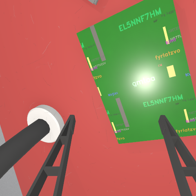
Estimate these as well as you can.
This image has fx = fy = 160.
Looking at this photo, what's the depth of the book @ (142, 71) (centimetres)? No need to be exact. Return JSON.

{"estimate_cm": 24}

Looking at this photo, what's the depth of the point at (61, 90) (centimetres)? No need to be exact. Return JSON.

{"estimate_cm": 33}

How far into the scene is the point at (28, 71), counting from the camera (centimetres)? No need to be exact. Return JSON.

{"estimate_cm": 35}

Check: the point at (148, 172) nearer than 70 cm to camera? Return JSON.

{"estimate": true}

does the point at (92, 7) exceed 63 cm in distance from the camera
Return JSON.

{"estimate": false}

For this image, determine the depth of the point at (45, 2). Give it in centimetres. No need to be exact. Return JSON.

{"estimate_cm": 28}

